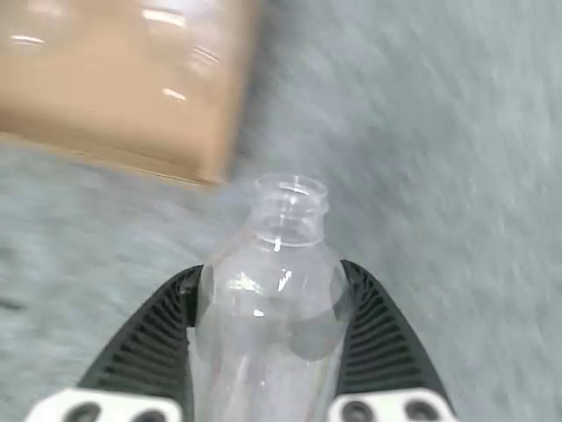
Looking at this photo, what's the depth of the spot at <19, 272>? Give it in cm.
The spot at <19, 272> appears at a camera distance of 21.8 centimeters.
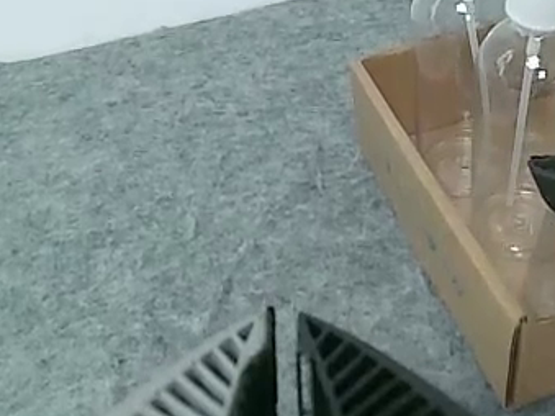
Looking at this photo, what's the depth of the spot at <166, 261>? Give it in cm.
The spot at <166, 261> appears at a camera distance of 30.6 centimeters.
